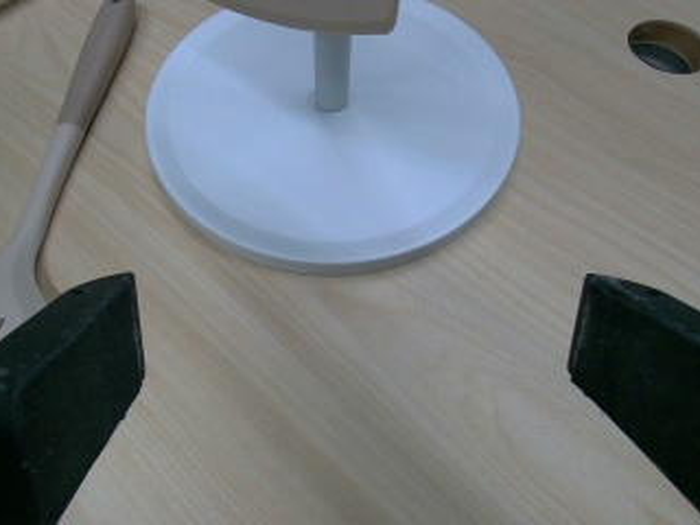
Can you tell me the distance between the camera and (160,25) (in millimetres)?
307

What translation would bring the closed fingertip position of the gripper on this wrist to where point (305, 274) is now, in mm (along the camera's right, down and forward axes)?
(-22, -1, 117)

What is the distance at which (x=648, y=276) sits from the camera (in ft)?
0.79

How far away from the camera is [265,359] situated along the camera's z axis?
0.21 m

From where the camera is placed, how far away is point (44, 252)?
0.752 feet

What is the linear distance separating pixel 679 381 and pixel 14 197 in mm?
290

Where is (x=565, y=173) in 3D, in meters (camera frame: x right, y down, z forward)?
(0.116, -0.048, 0.266)

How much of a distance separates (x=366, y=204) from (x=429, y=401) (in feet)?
0.32

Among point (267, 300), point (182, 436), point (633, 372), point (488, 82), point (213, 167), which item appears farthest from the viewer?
point (488, 82)

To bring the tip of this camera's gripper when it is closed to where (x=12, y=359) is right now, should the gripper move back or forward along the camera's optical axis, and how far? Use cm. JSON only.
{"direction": "back", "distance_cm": 5.4}

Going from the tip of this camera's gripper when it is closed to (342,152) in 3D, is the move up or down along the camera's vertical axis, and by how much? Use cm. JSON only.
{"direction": "up", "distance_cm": 6.5}

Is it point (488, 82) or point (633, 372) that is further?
point (488, 82)

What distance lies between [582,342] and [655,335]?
0.70 inches

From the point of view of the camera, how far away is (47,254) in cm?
22.9

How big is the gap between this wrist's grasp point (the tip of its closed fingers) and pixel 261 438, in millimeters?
113

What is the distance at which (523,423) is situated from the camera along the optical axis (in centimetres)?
20.6

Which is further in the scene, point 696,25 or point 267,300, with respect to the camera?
point 696,25

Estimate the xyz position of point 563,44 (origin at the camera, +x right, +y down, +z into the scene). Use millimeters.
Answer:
(136, -140, 313)

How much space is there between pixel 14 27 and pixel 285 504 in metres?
0.34

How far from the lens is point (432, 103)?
0.888 feet

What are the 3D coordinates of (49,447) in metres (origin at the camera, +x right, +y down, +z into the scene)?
(-0.040, 0.025, 0.060)

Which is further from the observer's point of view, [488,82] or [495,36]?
[495,36]

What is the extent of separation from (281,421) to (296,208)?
101 millimetres

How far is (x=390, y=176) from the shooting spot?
0.25m

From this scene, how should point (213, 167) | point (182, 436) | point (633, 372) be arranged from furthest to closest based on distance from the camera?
point (213, 167) → point (182, 436) → point (633, 372)

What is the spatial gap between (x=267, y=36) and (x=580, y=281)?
8.95 inches

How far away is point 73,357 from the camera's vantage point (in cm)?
6.5
